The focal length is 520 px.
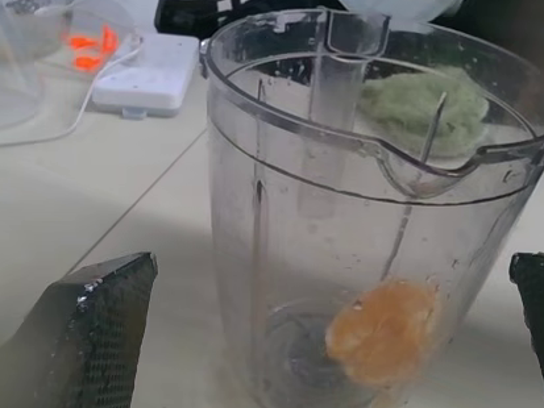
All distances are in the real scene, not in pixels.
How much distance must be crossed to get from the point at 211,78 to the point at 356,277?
7.9 cm

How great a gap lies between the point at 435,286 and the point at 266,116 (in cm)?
8.2

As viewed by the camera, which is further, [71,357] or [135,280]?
[135,280]

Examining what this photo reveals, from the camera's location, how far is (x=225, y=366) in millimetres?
280

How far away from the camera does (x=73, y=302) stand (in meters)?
0.07

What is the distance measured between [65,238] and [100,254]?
31 millimetres

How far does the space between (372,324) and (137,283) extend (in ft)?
0.39

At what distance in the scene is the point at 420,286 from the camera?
171 mm

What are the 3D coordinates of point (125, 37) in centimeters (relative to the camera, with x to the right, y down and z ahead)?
(-17.6, -20.0, 63.7)

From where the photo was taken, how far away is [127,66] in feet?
1.83

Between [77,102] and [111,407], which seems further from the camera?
[77,102]

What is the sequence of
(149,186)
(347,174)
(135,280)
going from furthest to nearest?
(149,186) → (347,174) → (135,280)

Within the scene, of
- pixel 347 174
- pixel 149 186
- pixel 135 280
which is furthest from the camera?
pixel 149 186

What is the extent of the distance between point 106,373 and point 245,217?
0.355ft

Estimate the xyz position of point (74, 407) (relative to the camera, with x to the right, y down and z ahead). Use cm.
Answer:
(-2.4, 2.5, 6.3)

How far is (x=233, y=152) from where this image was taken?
16.4 cm

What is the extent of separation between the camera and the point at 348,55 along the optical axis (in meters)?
0.23

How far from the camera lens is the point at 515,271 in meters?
0.10

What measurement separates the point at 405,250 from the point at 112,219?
27.2cm

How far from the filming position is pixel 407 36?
0.22m

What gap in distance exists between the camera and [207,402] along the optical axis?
0.855 ft

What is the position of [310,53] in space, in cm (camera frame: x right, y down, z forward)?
(1.7, -6.5, 22.8)

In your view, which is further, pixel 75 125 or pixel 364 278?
pixel 75 125
